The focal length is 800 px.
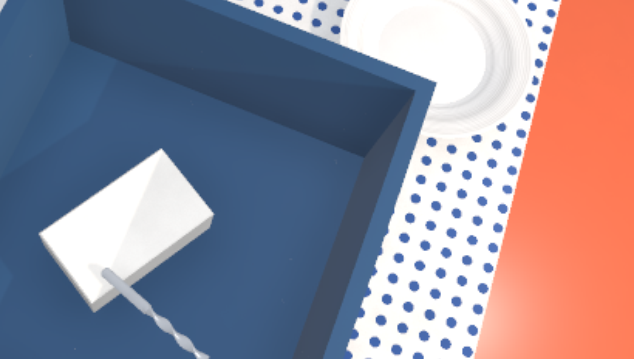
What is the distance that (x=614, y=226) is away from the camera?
162.2cm

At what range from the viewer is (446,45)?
0.652 m

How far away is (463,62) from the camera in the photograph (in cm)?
65.0

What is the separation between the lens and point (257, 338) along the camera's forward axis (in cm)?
54.7

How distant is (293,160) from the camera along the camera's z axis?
595 mm

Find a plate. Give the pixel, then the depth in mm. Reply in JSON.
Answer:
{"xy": [446, 41], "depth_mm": 653}

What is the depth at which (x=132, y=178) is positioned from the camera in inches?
20.70
